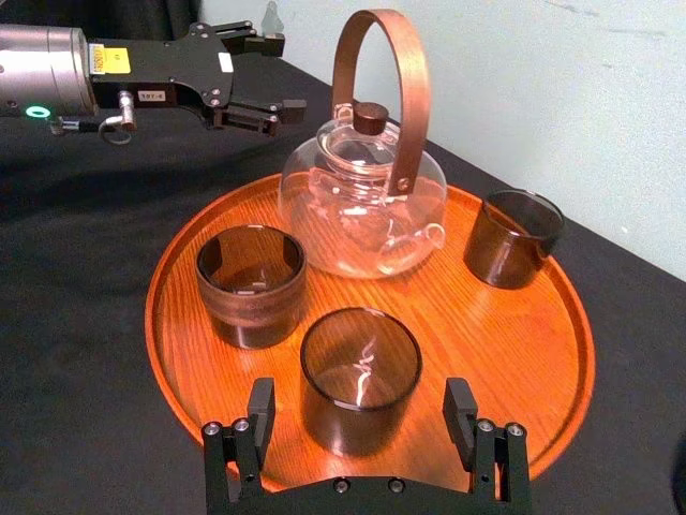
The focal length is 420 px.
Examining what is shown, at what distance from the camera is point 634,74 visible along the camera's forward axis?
36.8 cm

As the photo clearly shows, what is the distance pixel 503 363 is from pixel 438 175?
0.158 m

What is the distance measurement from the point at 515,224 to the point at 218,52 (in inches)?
11.25

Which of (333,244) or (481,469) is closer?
(481,469)

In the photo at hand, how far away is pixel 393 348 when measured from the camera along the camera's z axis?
0.258 meters

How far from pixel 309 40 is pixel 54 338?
23.80 inches

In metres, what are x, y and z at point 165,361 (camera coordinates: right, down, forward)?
(-0.121, 0.065, 0.283)

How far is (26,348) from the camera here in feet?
0.941

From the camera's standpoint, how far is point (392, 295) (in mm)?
345

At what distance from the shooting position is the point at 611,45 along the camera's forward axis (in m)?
0.373

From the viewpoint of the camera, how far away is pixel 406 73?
25.3cm

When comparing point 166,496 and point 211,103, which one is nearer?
point 166,496

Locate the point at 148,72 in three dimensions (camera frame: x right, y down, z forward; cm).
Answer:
(-14.5, -14.1, 30.8)

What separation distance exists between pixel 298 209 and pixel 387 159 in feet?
0.256

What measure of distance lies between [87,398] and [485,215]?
0.312 meters

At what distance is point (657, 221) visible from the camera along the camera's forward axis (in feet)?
1.303

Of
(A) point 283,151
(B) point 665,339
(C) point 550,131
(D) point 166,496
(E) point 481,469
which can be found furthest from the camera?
(A) point 283,151

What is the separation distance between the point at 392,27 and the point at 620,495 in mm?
309

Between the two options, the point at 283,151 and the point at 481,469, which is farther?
the point at 283,151

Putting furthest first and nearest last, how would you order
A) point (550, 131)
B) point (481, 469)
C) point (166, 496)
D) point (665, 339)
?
1. point (550, 131)
2. point (665, 339)
3. point (166, 496)
4. point (481, 469)

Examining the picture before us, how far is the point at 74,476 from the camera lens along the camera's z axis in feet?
0.752

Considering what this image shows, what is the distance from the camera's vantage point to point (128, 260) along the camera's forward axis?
14.03 inches

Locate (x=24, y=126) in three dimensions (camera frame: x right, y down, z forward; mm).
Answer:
(-393, -169, 512)
